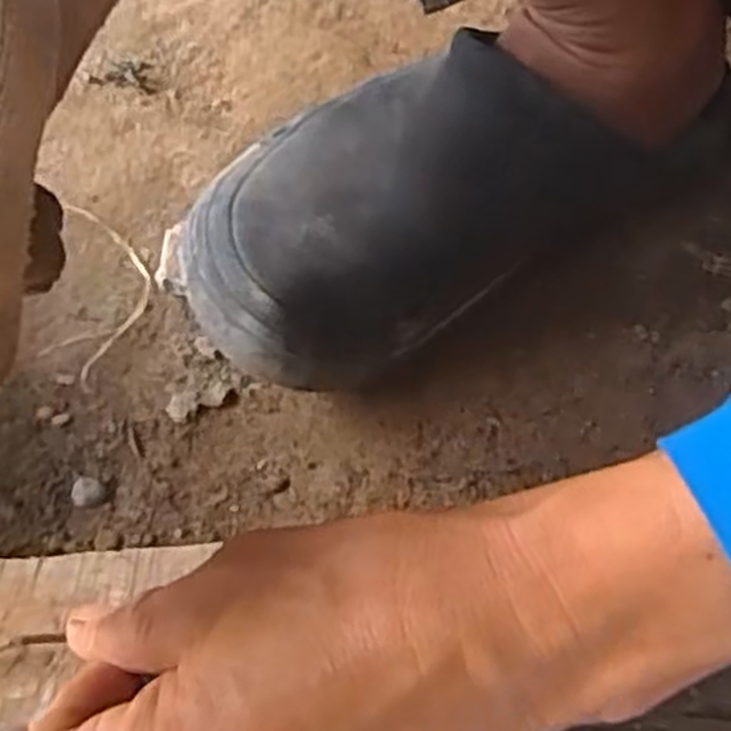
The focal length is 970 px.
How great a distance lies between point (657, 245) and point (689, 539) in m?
0.242

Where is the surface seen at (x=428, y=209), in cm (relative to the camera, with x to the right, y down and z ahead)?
(2.4, -5.8, 35.9)

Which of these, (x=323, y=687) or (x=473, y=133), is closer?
(x=323, y=687)

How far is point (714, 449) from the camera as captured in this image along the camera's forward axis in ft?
0.658

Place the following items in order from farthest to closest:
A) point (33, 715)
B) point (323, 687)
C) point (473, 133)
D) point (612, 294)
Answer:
point (612, 294) > point (473, 133) > point (33, 715) > point (323, 687)

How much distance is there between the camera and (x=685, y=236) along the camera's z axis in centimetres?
41.1

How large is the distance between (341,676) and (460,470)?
155 mm

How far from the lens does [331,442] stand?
1.164 feet

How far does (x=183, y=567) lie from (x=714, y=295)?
9.34 inches

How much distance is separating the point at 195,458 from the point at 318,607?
0.159 m

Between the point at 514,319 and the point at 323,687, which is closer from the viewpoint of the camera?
the point at 323,687

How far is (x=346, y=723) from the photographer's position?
194mm

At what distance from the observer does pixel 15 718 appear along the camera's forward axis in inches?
10.26

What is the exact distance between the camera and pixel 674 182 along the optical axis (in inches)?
16.96

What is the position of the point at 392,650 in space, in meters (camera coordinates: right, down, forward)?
(0.006, 0.059, 0.197)

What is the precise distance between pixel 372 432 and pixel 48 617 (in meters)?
0.129

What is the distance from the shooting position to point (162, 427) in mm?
362

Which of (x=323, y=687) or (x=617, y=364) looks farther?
(x=617, y=364)

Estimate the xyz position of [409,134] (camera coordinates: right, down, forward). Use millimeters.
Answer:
(17, -87, 367)

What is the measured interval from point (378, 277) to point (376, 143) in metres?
0.057

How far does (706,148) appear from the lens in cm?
44.0

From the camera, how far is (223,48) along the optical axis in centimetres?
49.2

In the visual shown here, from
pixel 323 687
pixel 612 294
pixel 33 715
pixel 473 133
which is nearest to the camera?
pixel 323 687
